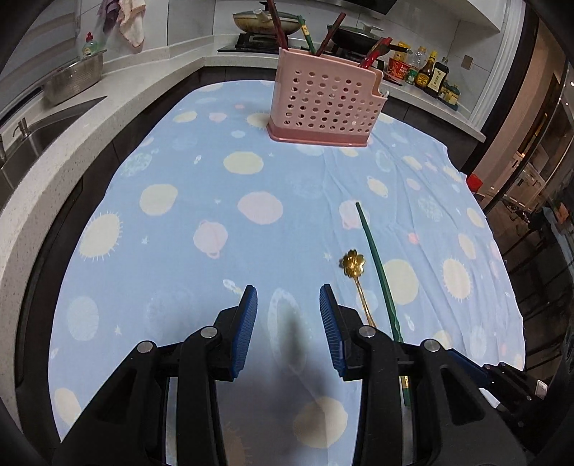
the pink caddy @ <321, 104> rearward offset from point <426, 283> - 3 inches
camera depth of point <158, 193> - 9 inches
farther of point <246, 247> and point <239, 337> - point <246, 247>
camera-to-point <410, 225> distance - 10 inches
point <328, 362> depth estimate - 6 inches
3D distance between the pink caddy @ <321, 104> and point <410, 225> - 8 inches
